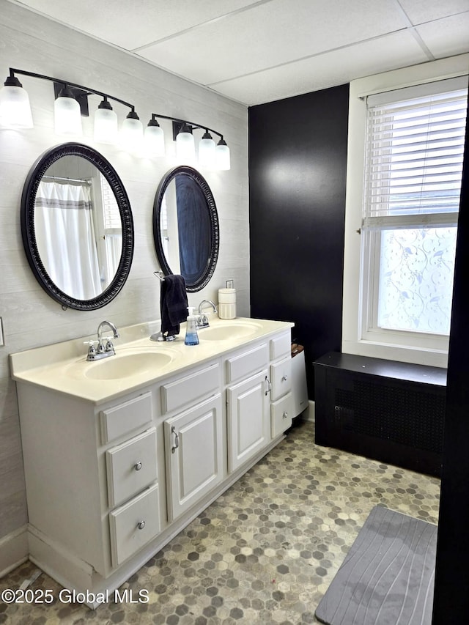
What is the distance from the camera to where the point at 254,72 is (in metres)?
2.48

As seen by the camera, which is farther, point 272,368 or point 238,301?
point 238,301

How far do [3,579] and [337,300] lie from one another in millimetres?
2376

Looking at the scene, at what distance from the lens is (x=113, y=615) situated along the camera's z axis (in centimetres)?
157

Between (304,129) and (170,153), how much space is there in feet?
3.30

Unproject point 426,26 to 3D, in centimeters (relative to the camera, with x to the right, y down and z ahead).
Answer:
(91, -135, 199)

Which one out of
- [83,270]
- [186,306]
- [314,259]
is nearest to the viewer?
[83,270]

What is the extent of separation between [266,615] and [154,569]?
1.68ft

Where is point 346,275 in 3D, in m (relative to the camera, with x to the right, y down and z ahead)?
(0.76, -0.25, 2.85)

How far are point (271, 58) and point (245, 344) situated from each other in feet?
5.11

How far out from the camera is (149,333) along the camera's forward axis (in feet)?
7.80

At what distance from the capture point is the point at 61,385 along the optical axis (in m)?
1.63

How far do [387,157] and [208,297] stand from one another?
146cm

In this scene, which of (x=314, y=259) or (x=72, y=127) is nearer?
(x=72, y=127)

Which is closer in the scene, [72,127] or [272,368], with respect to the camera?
[72,127]

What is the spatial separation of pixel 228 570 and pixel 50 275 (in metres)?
1.49

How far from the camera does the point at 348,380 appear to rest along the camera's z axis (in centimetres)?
263

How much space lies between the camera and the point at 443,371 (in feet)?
8.30

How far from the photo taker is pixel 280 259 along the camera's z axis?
10.3 ft

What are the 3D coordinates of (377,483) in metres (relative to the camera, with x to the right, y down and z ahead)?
(0.80, 0.96, 2.36)

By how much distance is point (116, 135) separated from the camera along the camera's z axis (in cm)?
202

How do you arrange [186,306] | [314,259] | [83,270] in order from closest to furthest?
[83,270]
[186,306]
[314,259]

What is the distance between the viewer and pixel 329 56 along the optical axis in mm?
2295
